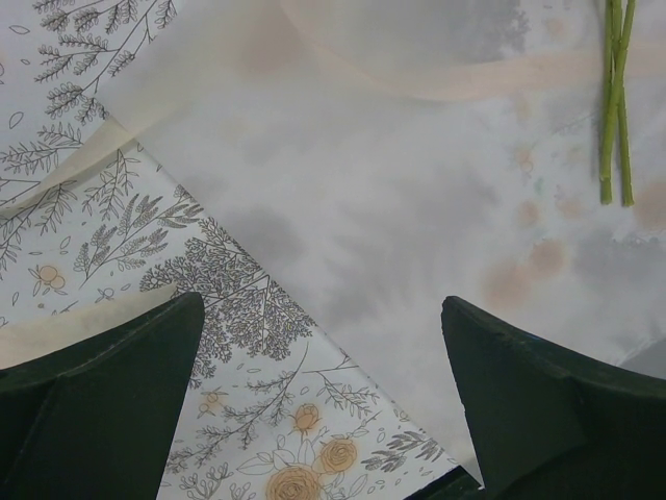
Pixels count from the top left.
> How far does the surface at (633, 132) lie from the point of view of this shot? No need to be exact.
It's roughly 31 cm from the lens.
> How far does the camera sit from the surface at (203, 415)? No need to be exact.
Its depth is about 28 cm.
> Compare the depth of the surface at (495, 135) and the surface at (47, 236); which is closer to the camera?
The surface at (47, 236) is the nearer one.
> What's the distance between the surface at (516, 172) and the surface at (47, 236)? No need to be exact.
Around 32 cm.
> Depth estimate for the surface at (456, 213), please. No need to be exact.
The depth is 29 cm.
